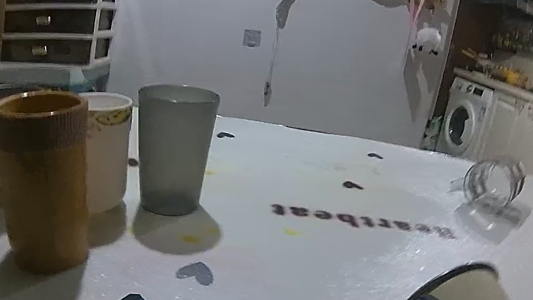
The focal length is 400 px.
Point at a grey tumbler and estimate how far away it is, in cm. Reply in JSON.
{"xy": [175, 116], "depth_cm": 32.0}
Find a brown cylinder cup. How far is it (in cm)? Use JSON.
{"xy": [41, 129], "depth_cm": 20.8}
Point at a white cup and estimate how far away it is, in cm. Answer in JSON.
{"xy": [109, 112], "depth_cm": 29.6}
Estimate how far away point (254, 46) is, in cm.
119.4
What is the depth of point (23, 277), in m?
0.242
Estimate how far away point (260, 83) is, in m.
1.246
